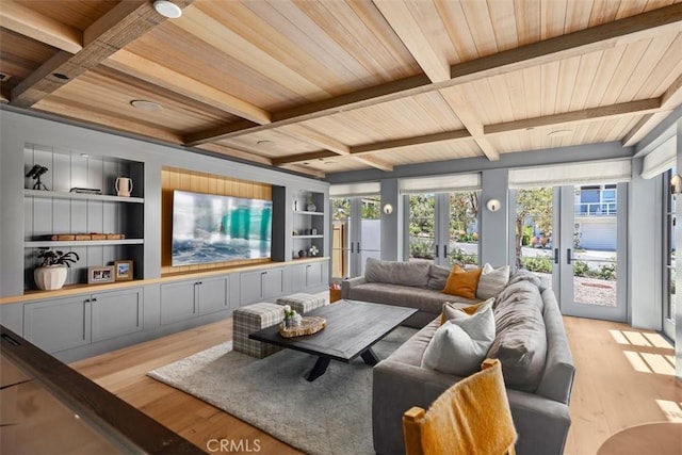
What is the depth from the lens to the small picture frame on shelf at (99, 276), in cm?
361.1
